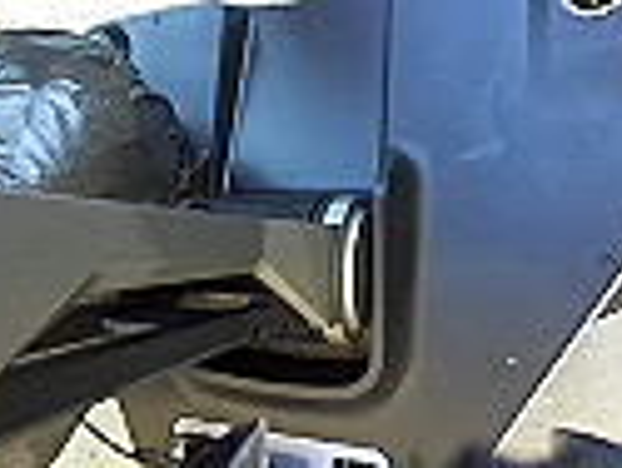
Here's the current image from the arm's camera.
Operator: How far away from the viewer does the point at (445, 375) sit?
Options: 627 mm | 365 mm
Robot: 365 mm
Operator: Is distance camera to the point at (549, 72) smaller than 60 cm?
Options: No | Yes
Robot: Yes
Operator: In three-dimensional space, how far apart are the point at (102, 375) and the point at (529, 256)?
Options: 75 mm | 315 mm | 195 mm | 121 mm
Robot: 315 mm
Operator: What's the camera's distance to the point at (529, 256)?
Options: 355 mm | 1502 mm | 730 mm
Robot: 355 mm
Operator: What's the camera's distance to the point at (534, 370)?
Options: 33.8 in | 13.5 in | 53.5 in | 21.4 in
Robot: 13.5 in
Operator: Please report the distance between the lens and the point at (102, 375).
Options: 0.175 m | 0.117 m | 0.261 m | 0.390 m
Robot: 0.175 m
